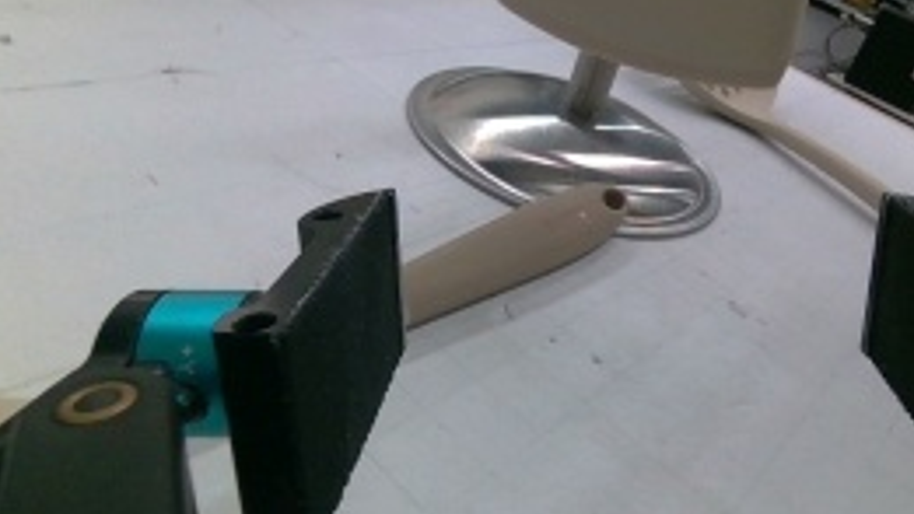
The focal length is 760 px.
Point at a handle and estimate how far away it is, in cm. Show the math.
Pixel: (555, 229)
Edges: (497, 222), (524, 279)
Span in the image = sqrt((524 - 497)^2 + (279 - 222)^2) = 63 px
Physical span: about 2.0 cm
Depth = focal length * physical span / span in the image = 760 * 2.0 / 63 = 24.1 cm
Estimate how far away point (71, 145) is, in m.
0.232
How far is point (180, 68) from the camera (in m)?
0.297
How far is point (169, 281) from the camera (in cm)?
19.7
